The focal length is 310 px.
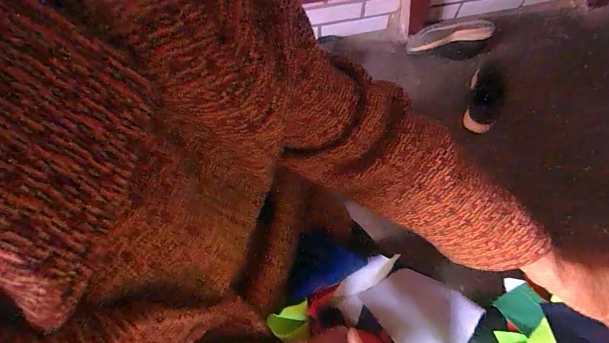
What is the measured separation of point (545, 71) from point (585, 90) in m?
0.225

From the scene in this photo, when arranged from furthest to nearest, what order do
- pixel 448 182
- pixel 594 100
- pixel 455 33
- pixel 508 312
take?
pixel 594 100 > pixel 455 33 > pixel 508 312 > pixel 448 182

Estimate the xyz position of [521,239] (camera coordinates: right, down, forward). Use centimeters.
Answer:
(20.6, 6.4, 29.5)

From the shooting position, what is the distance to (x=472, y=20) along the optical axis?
998mm

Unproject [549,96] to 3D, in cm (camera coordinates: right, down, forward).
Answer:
(90.9, -27.7, 115.1)

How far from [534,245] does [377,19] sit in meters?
0.953

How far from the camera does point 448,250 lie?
13.39 inches

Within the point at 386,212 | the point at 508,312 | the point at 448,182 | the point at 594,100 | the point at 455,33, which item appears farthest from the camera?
the point at 594,100

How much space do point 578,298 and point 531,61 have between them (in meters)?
1.078

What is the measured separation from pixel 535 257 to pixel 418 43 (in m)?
0.921

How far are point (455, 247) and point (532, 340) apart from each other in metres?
0.147

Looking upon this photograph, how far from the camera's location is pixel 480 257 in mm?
318

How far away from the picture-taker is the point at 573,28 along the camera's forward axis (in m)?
1.040

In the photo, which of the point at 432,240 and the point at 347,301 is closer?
the point at 432,240

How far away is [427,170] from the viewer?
288mm

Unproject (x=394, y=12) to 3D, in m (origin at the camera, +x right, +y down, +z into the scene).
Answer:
(0.293, -0.517, 1.009)

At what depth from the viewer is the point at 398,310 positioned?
0.397 m

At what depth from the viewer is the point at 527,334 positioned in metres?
0.357

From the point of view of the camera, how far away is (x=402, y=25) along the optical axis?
1.041 metres

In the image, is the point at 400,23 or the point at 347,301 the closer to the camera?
the point at 347,301

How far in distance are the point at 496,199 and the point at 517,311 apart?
188 mm

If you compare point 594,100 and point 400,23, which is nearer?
point 400,23

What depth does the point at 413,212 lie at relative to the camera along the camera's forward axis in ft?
1.033
